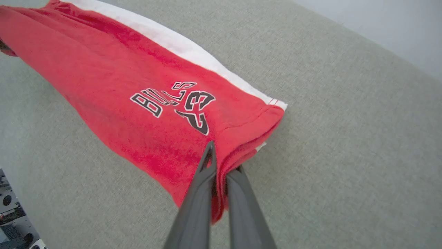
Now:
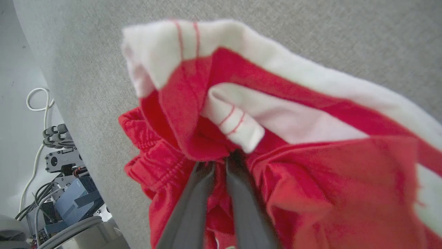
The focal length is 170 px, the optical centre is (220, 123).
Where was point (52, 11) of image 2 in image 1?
out of view
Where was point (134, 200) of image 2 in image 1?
[40, 190]
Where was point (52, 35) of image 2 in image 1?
out of view
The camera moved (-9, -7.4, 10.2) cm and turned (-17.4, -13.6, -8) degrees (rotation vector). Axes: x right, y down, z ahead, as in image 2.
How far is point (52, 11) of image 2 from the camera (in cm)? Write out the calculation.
In image 1: out of view, so can't triangulate
Estimated depth ≈ 16.7 cm
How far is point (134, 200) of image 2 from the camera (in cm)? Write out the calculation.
In image 1: (40, 190)
Lens distortion: too large to triangulate
Estimated depth ≈ 13.3 cm
